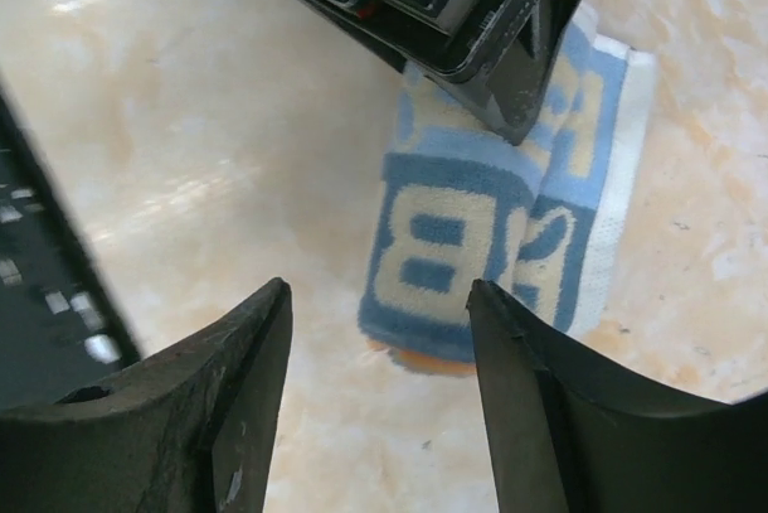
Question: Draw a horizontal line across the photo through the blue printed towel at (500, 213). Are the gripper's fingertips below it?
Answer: yes

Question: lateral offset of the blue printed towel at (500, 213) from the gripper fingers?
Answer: right by 3.6 cm

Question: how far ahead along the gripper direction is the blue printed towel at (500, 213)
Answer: 3.2 cm

